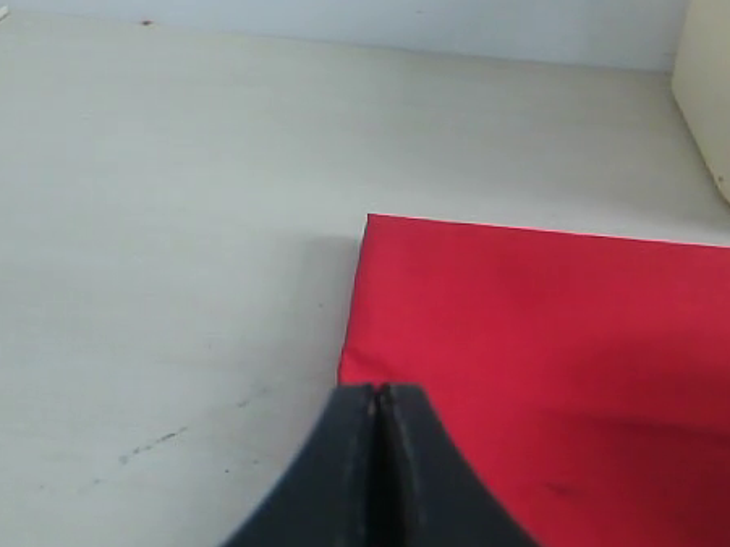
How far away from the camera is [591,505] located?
1.011ft

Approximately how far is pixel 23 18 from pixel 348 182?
0.364m

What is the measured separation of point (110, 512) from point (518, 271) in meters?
0.220

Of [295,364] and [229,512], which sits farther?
[295,364]

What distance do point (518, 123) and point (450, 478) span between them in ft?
1.675

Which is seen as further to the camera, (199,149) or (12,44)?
(12,44)

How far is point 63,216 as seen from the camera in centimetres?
45.1

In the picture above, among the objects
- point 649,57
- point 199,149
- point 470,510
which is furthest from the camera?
point 649,57

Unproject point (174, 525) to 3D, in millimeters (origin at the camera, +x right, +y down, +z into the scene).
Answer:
(-70, 92, 301)

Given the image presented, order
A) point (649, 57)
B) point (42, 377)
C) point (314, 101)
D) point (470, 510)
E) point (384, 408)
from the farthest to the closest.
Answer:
point (649, 57), point (314, 101), point (42, 377), point (384, 408), point (470, 510)

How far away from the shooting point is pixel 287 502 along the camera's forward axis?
0.084 meters

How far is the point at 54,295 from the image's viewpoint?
1.304 feet

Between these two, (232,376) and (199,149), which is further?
(199,149)

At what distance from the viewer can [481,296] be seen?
0.391m

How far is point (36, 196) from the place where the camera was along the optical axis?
0.464 m

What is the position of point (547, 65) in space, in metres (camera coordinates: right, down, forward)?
(0.153, -0.175, 0.659)

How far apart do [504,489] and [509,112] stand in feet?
1.129

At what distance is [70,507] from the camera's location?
305 millimetres

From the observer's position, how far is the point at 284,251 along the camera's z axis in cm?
43.3

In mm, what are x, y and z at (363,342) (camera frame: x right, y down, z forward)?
(-1, 31, 364)

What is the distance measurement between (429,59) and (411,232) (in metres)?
0.278

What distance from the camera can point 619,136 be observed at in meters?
0.565
